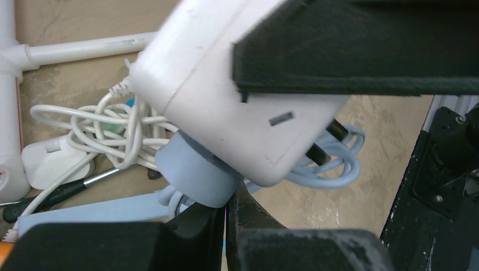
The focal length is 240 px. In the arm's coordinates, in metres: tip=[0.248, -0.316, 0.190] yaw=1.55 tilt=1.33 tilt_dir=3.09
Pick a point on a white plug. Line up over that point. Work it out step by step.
White plug: pixel (48, 155)
Where the gripper would land: (230, 177)
Gap right in the picture ~ -0.202 m
Gap up in the picture ~ 0.064 m
Picture right, in the arm's axes = (cos(yaw), sin(yaw)) = (cos(1.55), sin(1.55)) = (0.021, 1.000)
Picture up, in the arm's axes = (-sin(yaw), cos(yaw)) = (-1.000, 0.021)
Move = gap right * picture right + gap up * picture up = -0.202 * (0.021, 1.000) + 0.064 * (-1.000, 0.021) = (-0.068, -0.201) m
Target = tip + move = (0.248, -0.316) + (-0.068, -0.201) = (0.180, -0.517) m
Length of the move = sqrt((-0.068)**2 + (-0.201)**2) = 0.212 m
Lined up already (within 0.02 m)? 0.212 >= 0.02, so no
